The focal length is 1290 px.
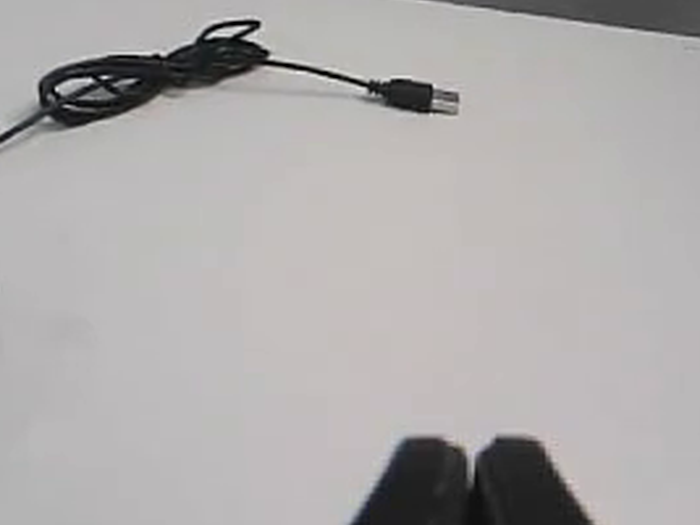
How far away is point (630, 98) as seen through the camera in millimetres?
609

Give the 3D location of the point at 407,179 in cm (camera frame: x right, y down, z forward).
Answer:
(2.3, -3.3, 52.1)

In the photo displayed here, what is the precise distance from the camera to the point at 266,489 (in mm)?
367

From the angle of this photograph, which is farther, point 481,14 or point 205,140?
point 481,14

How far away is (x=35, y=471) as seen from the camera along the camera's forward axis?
0.364m

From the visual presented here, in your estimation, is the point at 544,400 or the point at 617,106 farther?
the point at 617,106

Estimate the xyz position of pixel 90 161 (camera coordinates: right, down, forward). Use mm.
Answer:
(-99, -39, 504)

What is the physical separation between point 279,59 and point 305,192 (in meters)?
0.122

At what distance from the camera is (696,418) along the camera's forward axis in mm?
413

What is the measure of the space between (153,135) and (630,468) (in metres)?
0.243

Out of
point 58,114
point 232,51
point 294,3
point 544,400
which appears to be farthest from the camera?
point 294,3

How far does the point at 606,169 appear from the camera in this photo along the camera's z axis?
0.548 meters

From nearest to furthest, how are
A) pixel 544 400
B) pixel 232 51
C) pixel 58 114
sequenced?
1. pixel 544 400
2. pixel 58 114
3. pixel 232 51

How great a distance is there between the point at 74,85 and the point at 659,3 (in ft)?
2.339

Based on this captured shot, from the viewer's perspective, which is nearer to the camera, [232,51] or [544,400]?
[544,400]

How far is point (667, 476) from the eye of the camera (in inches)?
15.27

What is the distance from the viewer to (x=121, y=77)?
0.550 metres

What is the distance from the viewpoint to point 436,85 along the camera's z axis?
599 millimetres

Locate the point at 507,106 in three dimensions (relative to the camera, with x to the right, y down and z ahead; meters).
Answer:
(0.072, -0.072, 0.589)

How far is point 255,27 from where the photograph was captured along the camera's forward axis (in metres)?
0.612

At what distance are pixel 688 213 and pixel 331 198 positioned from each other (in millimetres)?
148

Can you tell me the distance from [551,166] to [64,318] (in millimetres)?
222

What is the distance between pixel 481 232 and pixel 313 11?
211 mm
